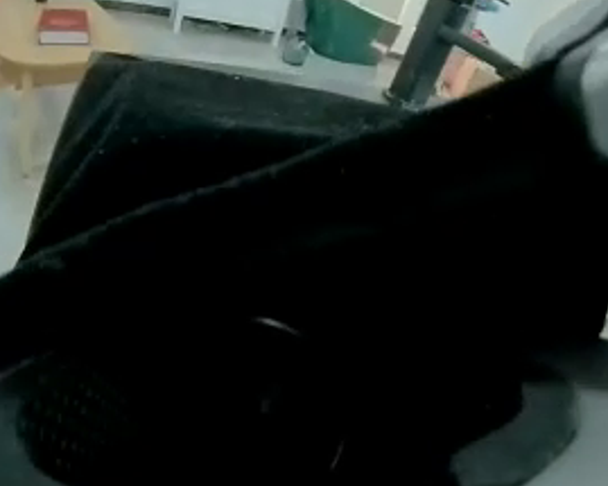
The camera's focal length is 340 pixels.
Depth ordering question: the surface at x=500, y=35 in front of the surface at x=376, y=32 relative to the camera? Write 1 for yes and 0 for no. 0
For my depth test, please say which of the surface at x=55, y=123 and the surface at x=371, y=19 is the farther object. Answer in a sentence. I think the surface at x=371, y=19.
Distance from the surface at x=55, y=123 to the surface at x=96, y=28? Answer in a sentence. I'd say 50 cm.
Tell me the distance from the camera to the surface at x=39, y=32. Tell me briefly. Approximately 77 cm.
